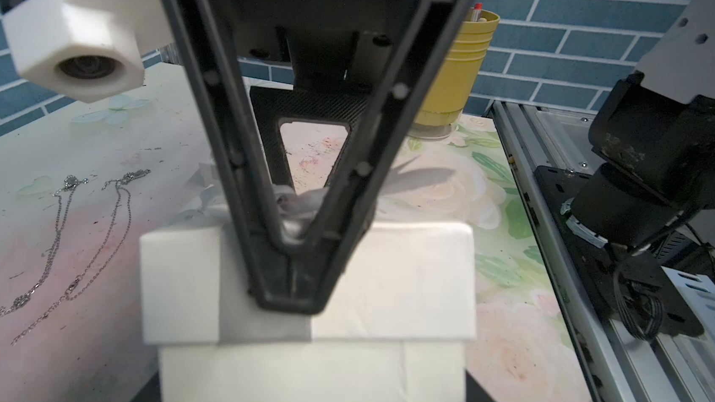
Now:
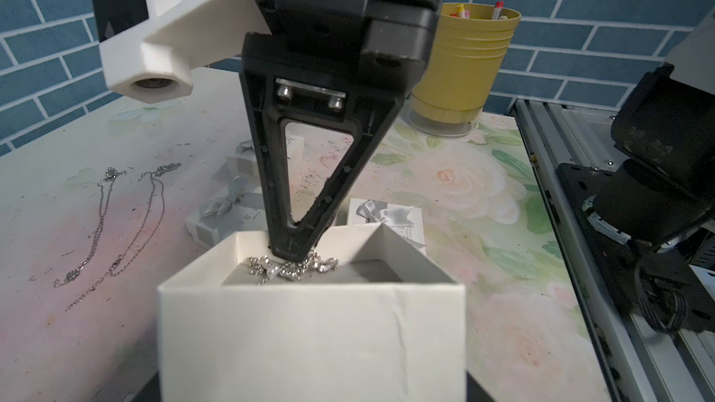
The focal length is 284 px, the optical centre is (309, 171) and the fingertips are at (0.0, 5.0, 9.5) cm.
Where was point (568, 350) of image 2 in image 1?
[553, 361]
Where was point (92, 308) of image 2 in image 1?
[43, 340]
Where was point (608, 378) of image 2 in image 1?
[591, 387]
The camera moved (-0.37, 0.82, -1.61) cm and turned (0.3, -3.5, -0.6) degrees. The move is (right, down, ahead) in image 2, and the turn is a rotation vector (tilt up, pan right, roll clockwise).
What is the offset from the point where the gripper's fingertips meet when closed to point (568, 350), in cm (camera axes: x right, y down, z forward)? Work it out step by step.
Match in image 1: (553, 361)
Lens distortion: small
Corrected for the turn = (553, 361) rotated by (-0.3, 3.5, 0.6) degrees = (584, 377)
Parallax in y = 377 - 350 = 27 px
Pixels from centre = 377 - 171 = 206 px
Depth = (focal length * move down - pixels from centre * move ahead) / parallax = (284 * 0.82 - 206 * (-1.61)) / 27 = (232.88 - (-331.66)) / 27 = 564.54 / 27 = 20.9 cm
Right of the camera ~ 19.2 cm
Down from the camera ~ 12.3 cm
Offset = (right, down, depth) - fingertips = (19.2, 12.3, 20.9) - (0.0, 5.0, 9.5) = (19.2, 7.3, 11.4) cm
Would the fingertips close on that exact spot? no
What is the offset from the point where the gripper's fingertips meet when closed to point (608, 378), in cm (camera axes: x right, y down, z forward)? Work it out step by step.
Match in image 1: (591, 387)
Lens distortion: small
Corrected for the turn = (591, 387) rotated by (-0.3, 3.5, 0.6) degrees = (627, 407)
Parallax in y = 407 - 378 = 29 px
Pixels from centre = 407 - 171 = 236 px
Depth = (focal length * move down - pixels from centre * move ahead) / parallax = (284 * 0.82 - 236 * (-1.61)) / 29 = (232.88 - (-379.96)) / 29 = 612.84 / 29 = 21.1 cm
Right of the camera ~ 22.4 cm
Down from the camera ~ 14.3 cm
Offset = (right, down, depth) - fingertips = (22.4, 14.3, 21.1) - (0.0, 5.0, 9.5) = (22.4, 9.3, 11.6) cm
Would the fingertips close on that exact spot? no
